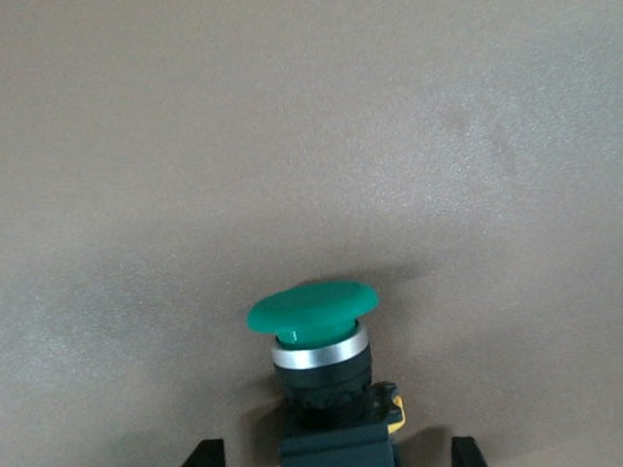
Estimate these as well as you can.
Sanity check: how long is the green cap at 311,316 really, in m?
Roughly 0.039 m
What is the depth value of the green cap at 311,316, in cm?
Roughly 13.4 cm
